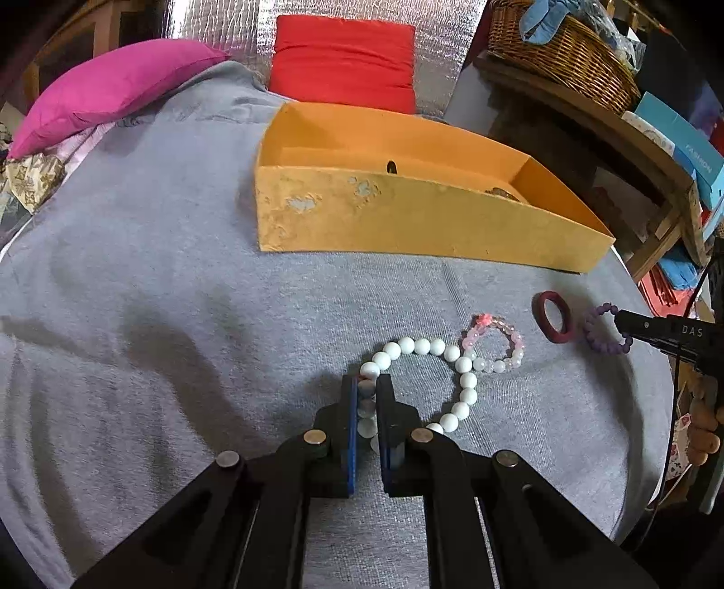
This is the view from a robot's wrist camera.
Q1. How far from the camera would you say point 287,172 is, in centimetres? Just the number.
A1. 13.2

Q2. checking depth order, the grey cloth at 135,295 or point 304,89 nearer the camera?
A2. grey cloth at 135,295

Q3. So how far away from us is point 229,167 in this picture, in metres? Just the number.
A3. 0.246

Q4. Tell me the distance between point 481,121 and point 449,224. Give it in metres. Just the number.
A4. 1.031

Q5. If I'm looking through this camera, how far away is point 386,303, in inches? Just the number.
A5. 6.7

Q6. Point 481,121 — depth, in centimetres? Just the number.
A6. 83.1

